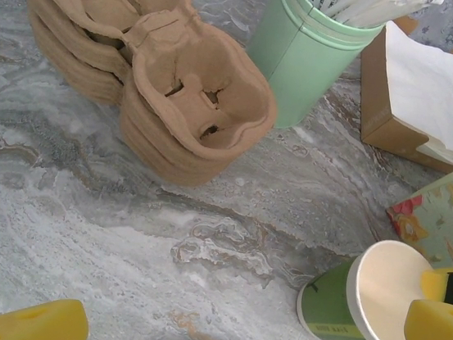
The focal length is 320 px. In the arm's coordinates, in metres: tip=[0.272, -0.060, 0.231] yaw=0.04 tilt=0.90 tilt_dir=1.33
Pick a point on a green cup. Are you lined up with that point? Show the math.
Green cup: pixel (354, 306)
Going straight down, the gripper lands at: (165, 329)
Offset right in the picture ≈ 0.121 m
Offset up in the picture ≈ 0.013 m
Picture right, in the arm's axes = (cos(yaw), sin(yaw)) = (cos(0.04), sin(0.04)) = (0.999, 0.040)
Picture up, in the arm's axes = (-sin(yaw), cos(yaw)) = (-0.040, 0.999)
Move = offset right · picture right + offset up · picture up = 0.121 · (0.999, 0.040) + 0.013 · (-0.040, 0.999) = (0.120, 0.018) m
New position = tip + move = (0.272, -0.060) + (0.120, 0.018) = (0.392, -0.042) m
Distance to move = √(0.120² + 0.018²) = 0.121 m
Lined up (within 0.02 m)? 0.121 ≥ 0.02, so no
